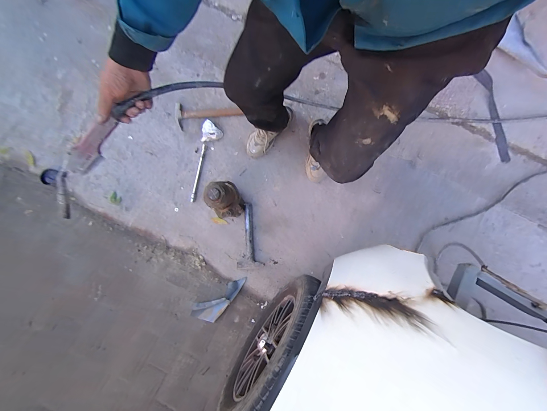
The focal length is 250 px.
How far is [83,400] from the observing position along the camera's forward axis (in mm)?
910

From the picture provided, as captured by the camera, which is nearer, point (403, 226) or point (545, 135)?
point (403, 226)

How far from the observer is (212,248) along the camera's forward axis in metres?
1.121

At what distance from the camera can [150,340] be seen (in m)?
1.022

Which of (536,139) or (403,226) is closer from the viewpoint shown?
(403,226)

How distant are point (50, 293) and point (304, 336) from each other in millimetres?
1132

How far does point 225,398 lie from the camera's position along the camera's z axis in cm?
77.2

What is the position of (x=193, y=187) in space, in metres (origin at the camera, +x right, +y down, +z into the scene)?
(-0.365, -0.082, 1.122)

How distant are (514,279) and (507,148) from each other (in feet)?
1.973

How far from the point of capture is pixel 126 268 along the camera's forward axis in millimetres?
1075

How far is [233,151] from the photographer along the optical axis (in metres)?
1.129

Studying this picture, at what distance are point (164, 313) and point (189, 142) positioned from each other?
763 mm

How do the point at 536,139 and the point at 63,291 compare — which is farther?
the point at 536,139

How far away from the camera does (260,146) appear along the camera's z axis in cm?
107.9

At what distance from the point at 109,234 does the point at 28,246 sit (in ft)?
0.948

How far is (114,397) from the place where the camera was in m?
0.941

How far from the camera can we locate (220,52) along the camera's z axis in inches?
46.58

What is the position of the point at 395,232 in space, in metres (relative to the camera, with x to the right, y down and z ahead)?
(0.538, 0.118, 1.084)

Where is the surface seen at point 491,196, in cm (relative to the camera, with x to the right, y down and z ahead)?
(97.4, -3.8, 109.7)

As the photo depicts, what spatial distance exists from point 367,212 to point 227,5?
1.250 metres

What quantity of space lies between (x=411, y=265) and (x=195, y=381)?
99.7cm
